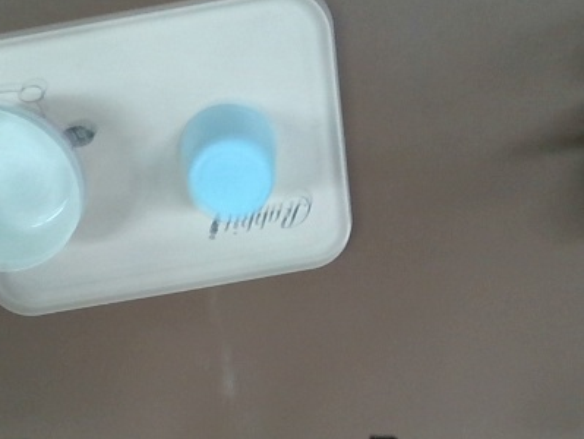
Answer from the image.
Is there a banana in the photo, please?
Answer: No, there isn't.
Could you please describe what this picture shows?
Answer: A white tray with printed lettering sits on a brownish surface, holding a blue cup and a pale bowl that is partly cut off at the left edge.
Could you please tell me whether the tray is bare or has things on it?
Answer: The tray has things on it.
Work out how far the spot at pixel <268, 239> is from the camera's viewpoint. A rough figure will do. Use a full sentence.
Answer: The spot at pixel <268, 239> is at a depth of 19 inches.
